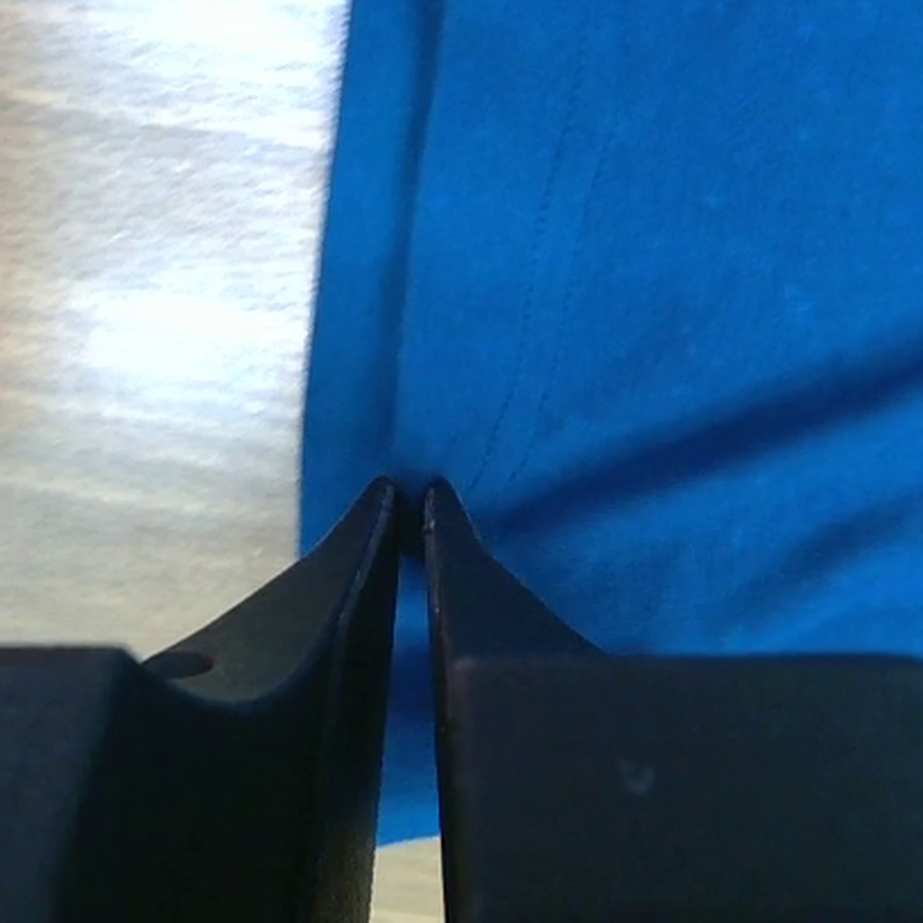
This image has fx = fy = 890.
[INFO] gap fingertips the blue cloth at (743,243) (mm): 68
